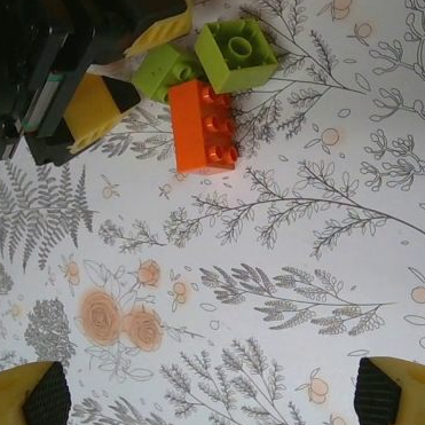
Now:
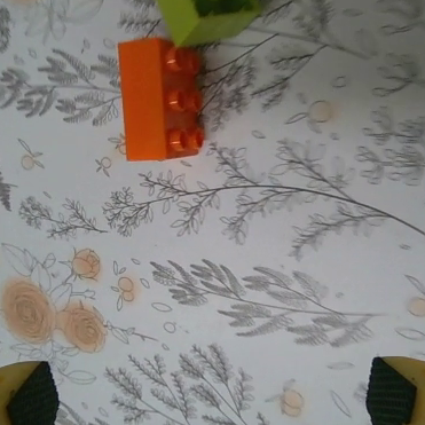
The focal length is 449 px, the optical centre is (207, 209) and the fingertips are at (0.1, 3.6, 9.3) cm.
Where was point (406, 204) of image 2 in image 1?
[402, 206]
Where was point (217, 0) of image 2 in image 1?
[244, 58]
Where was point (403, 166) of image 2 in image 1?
[398, 175]
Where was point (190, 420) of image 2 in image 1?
[231, 412]
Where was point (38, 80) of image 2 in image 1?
[118, 129]
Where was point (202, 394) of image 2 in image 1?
[241, 386]
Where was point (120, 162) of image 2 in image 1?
[178, 187]
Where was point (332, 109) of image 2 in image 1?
[339, 134]
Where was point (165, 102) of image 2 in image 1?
[203, 124]
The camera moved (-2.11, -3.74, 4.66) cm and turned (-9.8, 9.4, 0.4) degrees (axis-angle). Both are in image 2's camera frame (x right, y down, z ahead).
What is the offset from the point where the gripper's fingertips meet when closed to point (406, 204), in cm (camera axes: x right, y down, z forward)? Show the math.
Same point in image 1: (402, 206)
Lens distortion: small
Corrected for the turn = (402, 206) rotated by (9.8, -9.4, -0.4) degrees = (321, 129)
Shift in x = 321 − 406 = -85 px
Pixels from centre = 321 − 207 = 114 px
Depth = (focal length × move right − pixels from centre × move ahead) ÷ shift = (449 × (-2.11) − 114 × 4.66) ÷ (-85) = (-947.39 − 531.24) ÷ (-85) = -1478.63 ÷ (-85) = 17.4 cm
Right of the camera = (x − centre x) × depth ÷ focal length = (406 − 207) × 17.4 ÷ 449 = 7.7 cm
Down from the camera = (y − centre y) × depth ÷ focal length = (204 − 209) × 17.4 ÷ 449 = -0.2 cm
Offset = (right, down, depth) − fingertips = (7.7, -0.2, 17.4) − (0.1, 3.6, 9.3) = (7.6, -3.8, 8.1) cm
Between the fingers? no
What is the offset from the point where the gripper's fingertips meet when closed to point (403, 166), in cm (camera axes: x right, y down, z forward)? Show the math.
Same point in image 1: (398, 175)
Lens distortion: small
Corrected for the turn = (398, 175) rotated by (9.8, -9.4, -0.4) degrees = (319, 99)
Shift in x = 319 − 403 = -84 px
Pixels from centre = 319 − 207 = 112 px
Depth = (focal length × move right − pixels from centre × move ahead) ÷ shift = (449 × (-2.11) − 112 × 4.66) ÷ (-84) = (-947.39 − 521.92) ÷ (-84) = -1469.31 ÷ (-84) = 17.5 cm
Right of the camera = (x − centre x) × depth ÷ focal length = (403 − 207) × 17.5 ÷ 449 = 7.6 cm
Down from the camera = (y − centre y) × depth ÷ focal length = (166 − 209) × 17.5 ÷ 449 = -1.7 cm
Offset = (right, down, depth) − fingertips = (7.6, -1.7, 17.5) − (0.1, 3.6, 9.3) = (7.5, -5.3, 8.2) cm
Between the fingers? no
